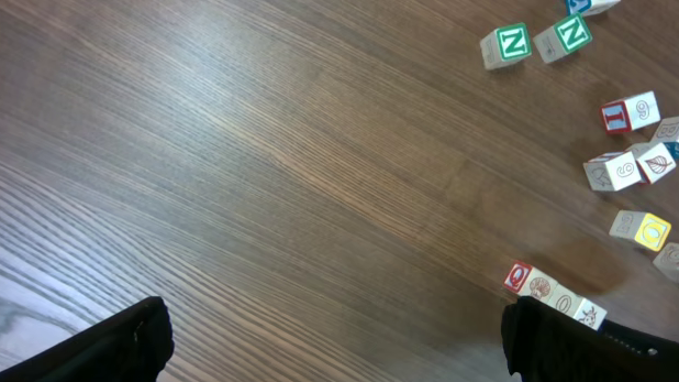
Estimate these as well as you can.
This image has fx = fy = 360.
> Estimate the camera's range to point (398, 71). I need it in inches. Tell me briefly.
13.5 inches from the camera.
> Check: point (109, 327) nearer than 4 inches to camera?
yep
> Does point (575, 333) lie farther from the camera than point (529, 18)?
nope
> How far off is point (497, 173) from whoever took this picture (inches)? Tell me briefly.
Estimated at 13.9 inches.
